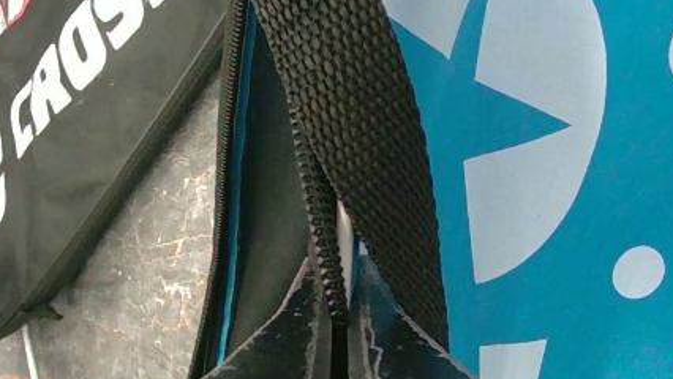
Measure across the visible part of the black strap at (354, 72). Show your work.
Real size ≈ 2.0 cm
Opposite edges: (286, 92), (401, 59)
Size in the image = √((401 − 286)² + (92 − 59)²) = 120 px
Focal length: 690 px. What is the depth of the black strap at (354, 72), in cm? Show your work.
Depth = focal length × real size ÷ size in the image = 690 × 2.0 ÷ 120 = 11.5 cm
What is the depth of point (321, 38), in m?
0.110
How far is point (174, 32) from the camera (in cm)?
43.3
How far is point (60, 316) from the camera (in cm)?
54.0
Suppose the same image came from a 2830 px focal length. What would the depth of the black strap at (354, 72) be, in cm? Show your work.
Depth = focal length × real size ÷ size in the image = 2830 × 2.0 ÷ 120 = 47.2 cm
